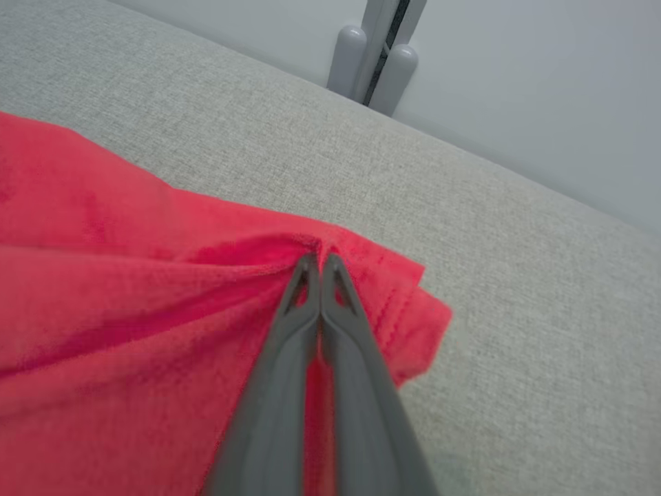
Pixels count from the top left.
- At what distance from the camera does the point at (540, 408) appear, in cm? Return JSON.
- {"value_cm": 14.5}
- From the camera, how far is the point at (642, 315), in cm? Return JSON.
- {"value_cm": 18.2}
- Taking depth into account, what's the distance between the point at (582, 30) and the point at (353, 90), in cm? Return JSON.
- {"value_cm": 26.6}
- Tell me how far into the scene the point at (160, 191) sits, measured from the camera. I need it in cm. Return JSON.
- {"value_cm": 14.4}
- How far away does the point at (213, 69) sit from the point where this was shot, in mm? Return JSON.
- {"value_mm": 201}
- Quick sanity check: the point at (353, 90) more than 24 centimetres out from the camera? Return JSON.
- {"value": true}
